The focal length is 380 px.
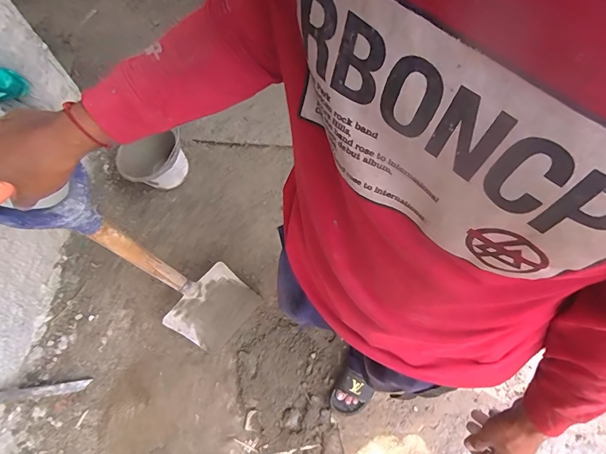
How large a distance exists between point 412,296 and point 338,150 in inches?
5.89

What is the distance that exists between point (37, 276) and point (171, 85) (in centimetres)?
112.6

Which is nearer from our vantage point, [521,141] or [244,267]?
[521,141]

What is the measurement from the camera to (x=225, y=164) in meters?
1.535

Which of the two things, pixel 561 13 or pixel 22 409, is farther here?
pixel 22 409

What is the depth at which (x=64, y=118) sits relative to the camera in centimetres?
38.8

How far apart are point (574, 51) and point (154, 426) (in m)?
1.324

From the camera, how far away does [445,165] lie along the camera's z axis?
0.205 m

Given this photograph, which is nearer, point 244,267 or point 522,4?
point 522,4

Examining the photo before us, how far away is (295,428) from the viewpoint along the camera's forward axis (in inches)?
45.17

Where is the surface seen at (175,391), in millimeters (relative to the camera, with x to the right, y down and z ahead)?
(-386, 505, 1203)

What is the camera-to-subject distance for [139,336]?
4.166ft

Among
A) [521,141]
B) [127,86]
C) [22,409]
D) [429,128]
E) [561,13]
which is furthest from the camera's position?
[22,409]

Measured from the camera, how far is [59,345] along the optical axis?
48.21 inches

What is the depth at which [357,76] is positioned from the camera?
207mm

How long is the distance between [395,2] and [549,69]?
7.1 cm

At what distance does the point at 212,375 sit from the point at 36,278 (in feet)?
2.007

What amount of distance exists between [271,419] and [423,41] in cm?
120.3

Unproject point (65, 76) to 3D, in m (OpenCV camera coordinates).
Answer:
(-0.761, -0.486, 1.291)

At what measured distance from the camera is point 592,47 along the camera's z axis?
0.428 ft

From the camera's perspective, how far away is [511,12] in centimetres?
14.1

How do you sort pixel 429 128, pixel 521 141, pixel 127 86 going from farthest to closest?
pixel 127 86, pixel 429 128, pixel 521 141

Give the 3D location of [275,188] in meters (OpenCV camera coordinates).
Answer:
(-0.101, -0.148, 1.484)
